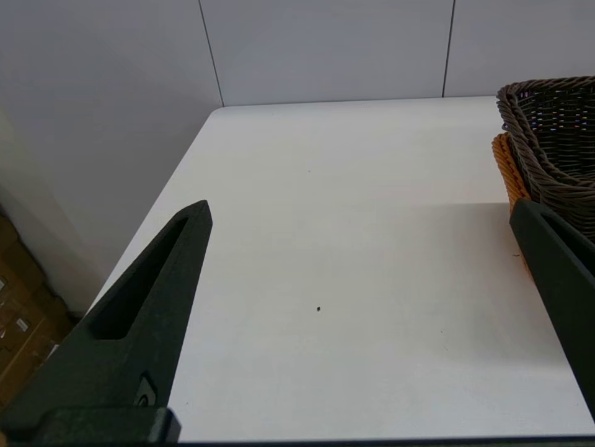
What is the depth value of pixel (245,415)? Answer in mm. 296 millimeters from the camera.
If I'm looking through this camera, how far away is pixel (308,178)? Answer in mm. Somewhere near 541 millimeters.
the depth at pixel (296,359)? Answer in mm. 328 millimeters.
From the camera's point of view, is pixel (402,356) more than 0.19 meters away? Yes.
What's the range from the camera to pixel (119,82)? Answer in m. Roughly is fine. Its depth is about 0.76 meters.
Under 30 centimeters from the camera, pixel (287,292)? No.
